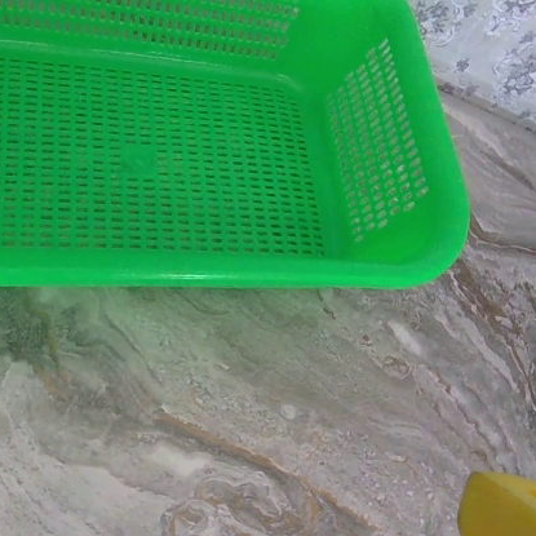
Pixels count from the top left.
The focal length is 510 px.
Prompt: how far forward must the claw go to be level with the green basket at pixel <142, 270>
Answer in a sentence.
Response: Projected onto the approach axis, the distance from the fingertips to the green basket at pixel <142, 270> comes to 15.6 centimeters.

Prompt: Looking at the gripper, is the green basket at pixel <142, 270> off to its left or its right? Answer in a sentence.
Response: Relative to the end effector, the green basket at pixel <142, 270> falls on the left.

